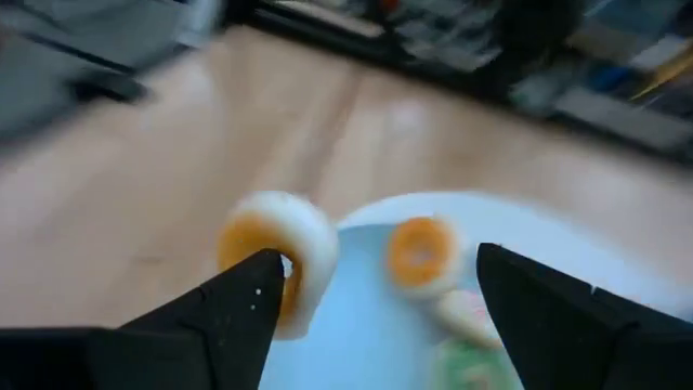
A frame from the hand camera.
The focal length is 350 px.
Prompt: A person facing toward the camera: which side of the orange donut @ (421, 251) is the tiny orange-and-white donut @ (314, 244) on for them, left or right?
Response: right

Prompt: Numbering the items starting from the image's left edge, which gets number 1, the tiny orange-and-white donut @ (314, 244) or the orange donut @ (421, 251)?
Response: the tiny orange-and-white donut

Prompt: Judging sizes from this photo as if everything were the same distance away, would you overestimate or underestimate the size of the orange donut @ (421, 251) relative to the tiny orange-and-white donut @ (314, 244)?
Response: underestimate

